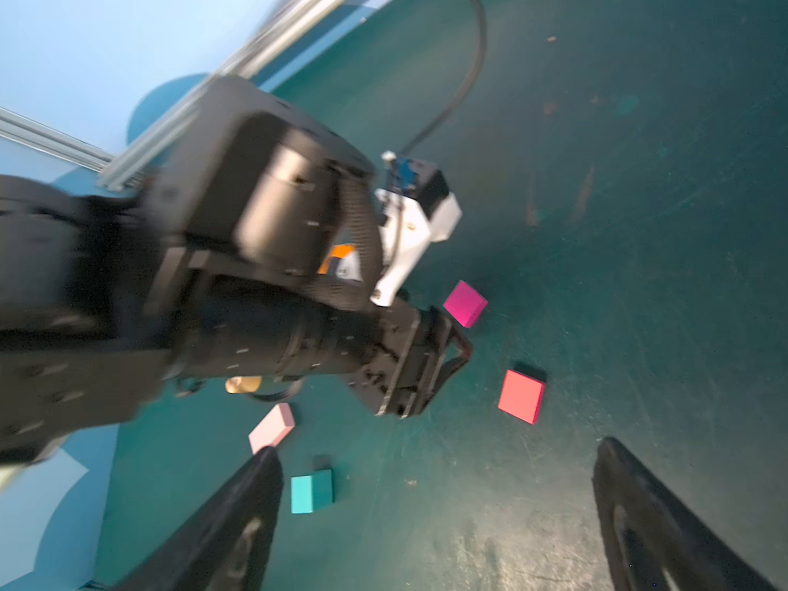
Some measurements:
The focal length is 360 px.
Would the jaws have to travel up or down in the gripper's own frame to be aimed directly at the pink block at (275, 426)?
To aim directly at the pink block at (275, 426), the end effector must shift, in its own frame, down.
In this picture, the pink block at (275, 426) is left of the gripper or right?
Easy: left.
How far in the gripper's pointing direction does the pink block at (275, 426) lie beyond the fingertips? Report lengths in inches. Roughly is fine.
About 9 inches, forward only.
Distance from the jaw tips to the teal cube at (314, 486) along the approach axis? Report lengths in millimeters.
Close to 165 millimeters.
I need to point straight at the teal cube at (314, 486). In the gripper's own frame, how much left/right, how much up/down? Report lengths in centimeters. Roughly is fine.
The in-plane displacement from the gripper axis to the teal cube at (314, 486) amounts to 11 centimeters to the left and 26 centimeters down.
